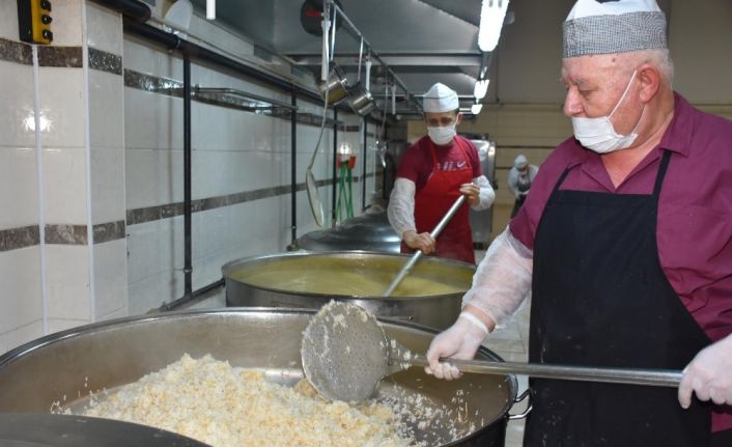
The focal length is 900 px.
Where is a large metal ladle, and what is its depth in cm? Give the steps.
Location: (375, 357)
Edge pixels: (301, 351), (680, 379)
Size in pixels = √((680 - 301)² + (379 - 351)²) = 380 px
Physical size ≈ 76.3 cm
Depth = focal length · physical size / size in pixels = 900 · 76.3 / 380 = 180.7 cm
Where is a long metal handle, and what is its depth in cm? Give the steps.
Location: (565, 372)
Edge pixels: (410, 360), (679, 379)
Size in pixels = √((679 - 410)² + (379 - 360)²) = 270 px
Physical size ≈ 45.6 cm
Depth = focal length · physical size / size in pixels = 900 · 45.6 / 270 = 152.0 cm
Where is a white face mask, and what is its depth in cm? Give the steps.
Location: (604, 130)
Edge pixels: (581, 143), (645, 106)
Size in pixels = √((645 - 581)² + (143 - 106)²) = 74 px
Physical size ≈ 13.7 cm
Depth = focal length · physical size / size in pixels = 900 · 13.7 / 74 = 166.6 cm
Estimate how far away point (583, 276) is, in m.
1.680
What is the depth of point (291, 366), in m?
2.041
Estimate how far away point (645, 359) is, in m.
1.634
